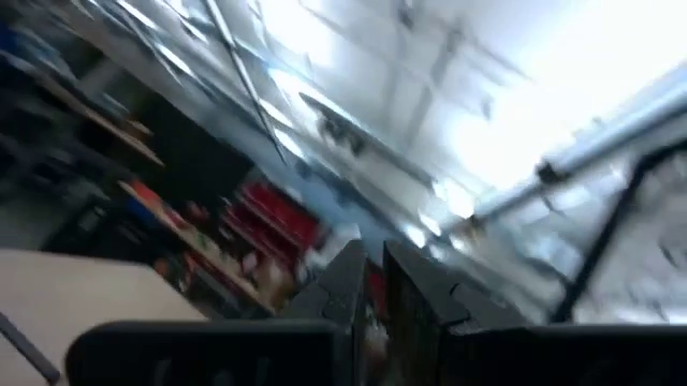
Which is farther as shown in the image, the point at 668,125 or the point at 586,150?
the point at 586,150

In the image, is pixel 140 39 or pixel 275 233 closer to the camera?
pixel 275 233

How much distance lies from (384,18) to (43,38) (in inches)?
166.95

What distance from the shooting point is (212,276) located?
10.749ft

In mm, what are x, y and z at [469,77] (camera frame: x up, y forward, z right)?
(900, 2615, 935)

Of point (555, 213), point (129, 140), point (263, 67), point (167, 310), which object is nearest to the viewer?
point (167, 310)

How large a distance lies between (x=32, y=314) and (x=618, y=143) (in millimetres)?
2660

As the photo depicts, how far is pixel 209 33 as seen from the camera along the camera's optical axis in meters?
4.12

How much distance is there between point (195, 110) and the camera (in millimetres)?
5056

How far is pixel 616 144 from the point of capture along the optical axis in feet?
6.87

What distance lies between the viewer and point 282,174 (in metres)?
5.17

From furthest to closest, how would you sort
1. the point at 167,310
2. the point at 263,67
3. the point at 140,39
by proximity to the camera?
the point at 140,39 > the point at 263,67 > the point at 167,310

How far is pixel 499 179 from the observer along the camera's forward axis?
3.34 metres

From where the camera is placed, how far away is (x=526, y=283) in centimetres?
422.0

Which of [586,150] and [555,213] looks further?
[555,213]

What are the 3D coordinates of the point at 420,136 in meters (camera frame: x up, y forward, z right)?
(0.606, 3.507, 0.750)

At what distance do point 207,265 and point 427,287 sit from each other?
3.08 m

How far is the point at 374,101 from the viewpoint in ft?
11.43

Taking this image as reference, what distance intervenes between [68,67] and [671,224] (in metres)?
5.67

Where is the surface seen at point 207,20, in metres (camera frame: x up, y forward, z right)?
(2.009, 3.935, -1.576)

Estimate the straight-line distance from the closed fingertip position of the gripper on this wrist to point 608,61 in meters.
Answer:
2.51

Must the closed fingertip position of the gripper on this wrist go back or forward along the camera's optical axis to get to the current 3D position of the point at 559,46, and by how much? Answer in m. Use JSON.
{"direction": "forward", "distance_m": 1.937}

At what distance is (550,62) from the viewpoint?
84.97 inches

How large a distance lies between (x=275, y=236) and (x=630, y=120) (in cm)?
331.0

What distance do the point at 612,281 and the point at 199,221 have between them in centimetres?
391.8

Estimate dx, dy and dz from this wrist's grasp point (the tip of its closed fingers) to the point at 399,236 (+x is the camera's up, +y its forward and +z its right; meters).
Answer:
(-0.553, 4.902, 0.767)

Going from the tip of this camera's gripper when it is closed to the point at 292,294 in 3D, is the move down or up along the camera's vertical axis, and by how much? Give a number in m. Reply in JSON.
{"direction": "down", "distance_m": 0.790}
